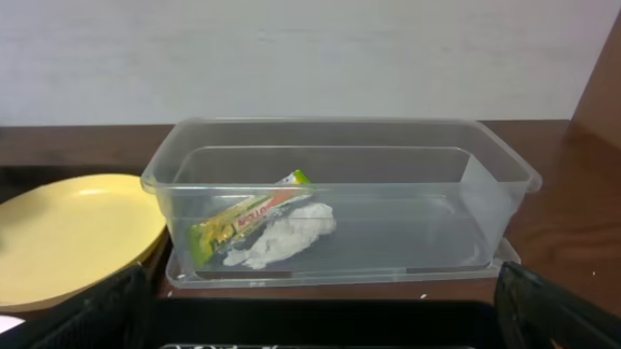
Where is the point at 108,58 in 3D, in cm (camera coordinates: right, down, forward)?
(-31.4, -18.0, 54.1)

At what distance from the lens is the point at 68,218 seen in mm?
377

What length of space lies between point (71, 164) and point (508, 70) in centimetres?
70.3

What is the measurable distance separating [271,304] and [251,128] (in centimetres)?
18.6

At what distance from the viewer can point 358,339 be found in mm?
256

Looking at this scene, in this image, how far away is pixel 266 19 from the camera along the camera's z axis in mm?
528

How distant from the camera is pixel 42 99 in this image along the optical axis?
56.7 centimetres

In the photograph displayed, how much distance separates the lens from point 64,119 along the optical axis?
0.59 meters

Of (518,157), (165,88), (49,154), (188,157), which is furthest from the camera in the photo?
(165,88)

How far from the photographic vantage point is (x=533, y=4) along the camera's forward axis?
54.3cm

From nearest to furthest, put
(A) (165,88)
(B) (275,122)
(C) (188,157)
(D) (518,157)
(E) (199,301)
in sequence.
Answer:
1. (E) (199,301)
2. (D) (518,157)
3. (C) (188,157)
4. (B) (275,122)
5. (A) (165,88)

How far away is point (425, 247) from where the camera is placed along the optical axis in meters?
0.31

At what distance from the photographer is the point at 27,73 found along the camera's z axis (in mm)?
544

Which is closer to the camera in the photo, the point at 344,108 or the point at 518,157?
the point at 518,157

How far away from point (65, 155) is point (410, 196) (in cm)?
49.0

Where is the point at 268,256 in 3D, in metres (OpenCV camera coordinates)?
(-0.036, 0.072, 0.306)

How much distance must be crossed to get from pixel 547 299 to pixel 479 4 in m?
0.59

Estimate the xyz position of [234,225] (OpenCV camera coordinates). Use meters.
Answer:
(-0.061, 0.041, 0.285)

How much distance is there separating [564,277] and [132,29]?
2.059ft

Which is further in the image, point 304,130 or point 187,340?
point 304,130

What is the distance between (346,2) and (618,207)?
0.45 metres

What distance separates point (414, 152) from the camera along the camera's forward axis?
386mm
